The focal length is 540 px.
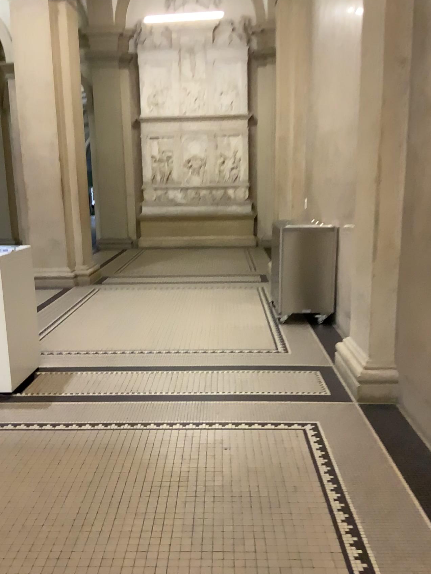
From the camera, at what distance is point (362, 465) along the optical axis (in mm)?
2773

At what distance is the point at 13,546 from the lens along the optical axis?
2.18 meters

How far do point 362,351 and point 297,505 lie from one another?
1.52 m

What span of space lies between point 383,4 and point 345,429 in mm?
2557

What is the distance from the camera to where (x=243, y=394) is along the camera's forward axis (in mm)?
3757

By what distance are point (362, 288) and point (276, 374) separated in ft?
3.09

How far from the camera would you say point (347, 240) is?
181 inches

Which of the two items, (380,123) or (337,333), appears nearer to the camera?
(380,123)

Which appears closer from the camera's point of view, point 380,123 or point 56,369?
point 380,123

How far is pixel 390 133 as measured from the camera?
335 centimetres

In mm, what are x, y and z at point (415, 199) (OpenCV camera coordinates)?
(1206, -527, 3263)

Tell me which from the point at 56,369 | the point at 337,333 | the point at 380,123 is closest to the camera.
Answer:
the point at 380,123

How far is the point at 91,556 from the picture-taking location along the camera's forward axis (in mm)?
2120

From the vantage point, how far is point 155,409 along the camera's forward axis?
3.53m

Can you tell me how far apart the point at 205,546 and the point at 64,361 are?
264 cm

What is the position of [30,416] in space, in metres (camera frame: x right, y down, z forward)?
(-1.18, 0.83, 3.41)

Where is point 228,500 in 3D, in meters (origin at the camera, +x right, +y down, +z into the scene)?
(0.06, 0.99, 2.49)

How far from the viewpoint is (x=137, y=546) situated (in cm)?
218

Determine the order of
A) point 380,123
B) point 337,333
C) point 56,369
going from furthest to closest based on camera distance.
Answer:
1. point 337,333
2. point 56,369
3. point 380,123

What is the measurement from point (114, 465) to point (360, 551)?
1.30 m

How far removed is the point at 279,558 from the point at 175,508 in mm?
547

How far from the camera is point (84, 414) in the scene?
345 cm
